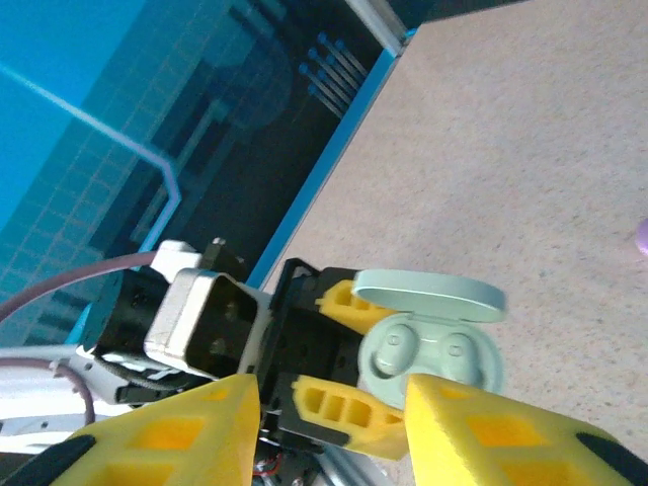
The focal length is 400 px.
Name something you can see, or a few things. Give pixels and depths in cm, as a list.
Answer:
- earbud (390, 354): 16.8 cm
- open case (435, 356): 16.0 cm

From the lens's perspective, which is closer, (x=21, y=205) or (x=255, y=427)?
(x=255, y=427)

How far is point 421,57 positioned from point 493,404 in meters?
0.80

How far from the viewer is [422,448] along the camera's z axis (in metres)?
0.08

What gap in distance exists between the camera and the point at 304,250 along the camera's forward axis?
74.2 cm

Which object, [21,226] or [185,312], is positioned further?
[21,226]

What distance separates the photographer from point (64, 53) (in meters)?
0.58

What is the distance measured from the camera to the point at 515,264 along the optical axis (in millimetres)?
451

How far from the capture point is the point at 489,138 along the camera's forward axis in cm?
55.7

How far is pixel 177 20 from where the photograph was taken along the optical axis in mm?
650

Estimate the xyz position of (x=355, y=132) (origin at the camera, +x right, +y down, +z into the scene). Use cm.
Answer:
(6.2, -23.5, 81.0)

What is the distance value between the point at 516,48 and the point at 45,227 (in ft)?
2.58

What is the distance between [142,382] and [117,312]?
5.4 centimetres

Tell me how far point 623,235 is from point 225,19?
2.229 ft

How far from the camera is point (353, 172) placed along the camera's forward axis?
0.74m

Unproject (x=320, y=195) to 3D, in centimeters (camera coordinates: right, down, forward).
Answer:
(-1.0, -10.1, 78.3)

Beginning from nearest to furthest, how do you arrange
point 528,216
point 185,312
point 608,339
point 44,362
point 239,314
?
1. point 185,312
2. point 239,314
3. point 44,362
4. point 608,339
5. point 528,216

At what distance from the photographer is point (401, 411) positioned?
0.532 ft
